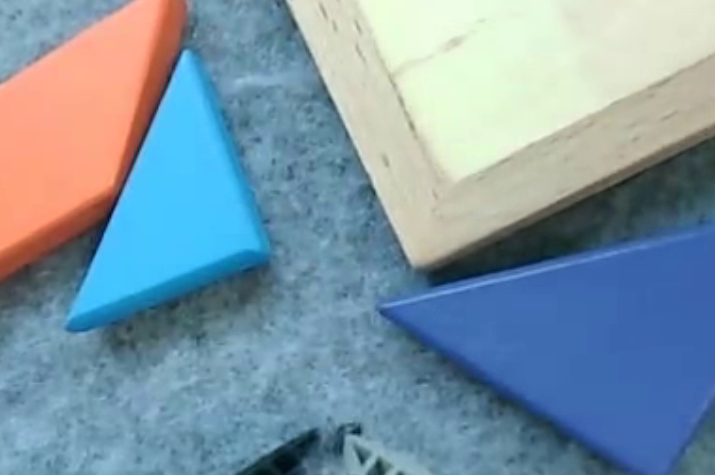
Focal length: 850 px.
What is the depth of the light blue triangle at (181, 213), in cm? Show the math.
Actual size ~ 2.6 cm
Opposite edges: (123, 188), (270, 252)
Size in the image = sqrt((270 - 123)**2 + (252 - 188)**2) = 160 px
Depth = focal length * actual size / size in the image = 850 * 2.6 / 160 = 13.8 cm
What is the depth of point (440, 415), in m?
0.132
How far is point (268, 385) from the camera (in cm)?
13.7
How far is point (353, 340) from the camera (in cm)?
13.5
